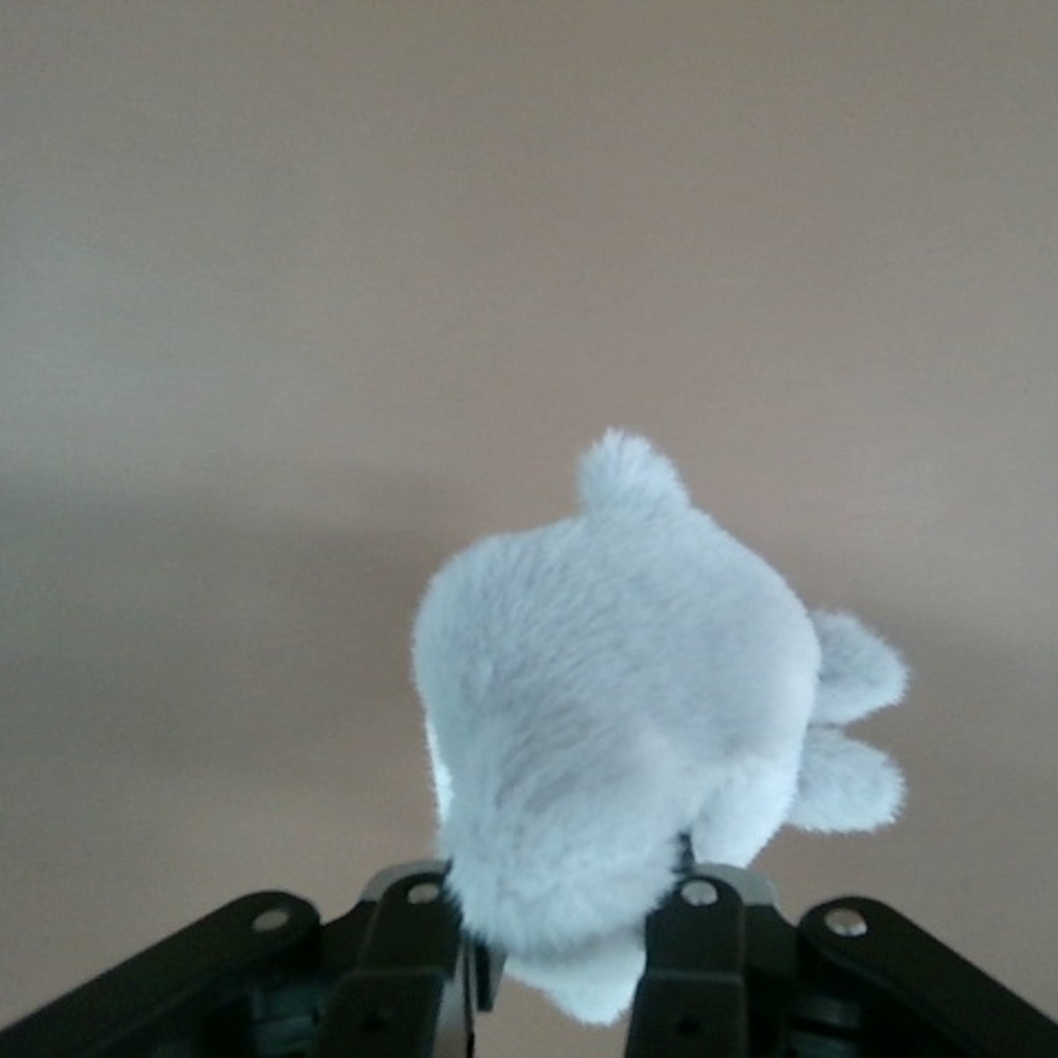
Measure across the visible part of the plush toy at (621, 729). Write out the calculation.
Actual span: about 7.2 cm
Opposite edges: (450, 867), (790, 594)
Span in the image = sqrt((790 - 450)^2 + (867 - 594)^2) = 436 px
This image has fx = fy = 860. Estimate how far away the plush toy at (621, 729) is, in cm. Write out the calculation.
Distance = focal length * actual span / span in the image = 860 * 7.2 / 436 = 14.2 cm
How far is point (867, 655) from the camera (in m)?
0.190
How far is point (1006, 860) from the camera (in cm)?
33.7
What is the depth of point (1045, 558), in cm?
33.6
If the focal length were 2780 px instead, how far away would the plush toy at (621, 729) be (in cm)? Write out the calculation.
Distance = focal length * actual span / span in the image = 2780 * 7.2 / 436 = 45.9 cm
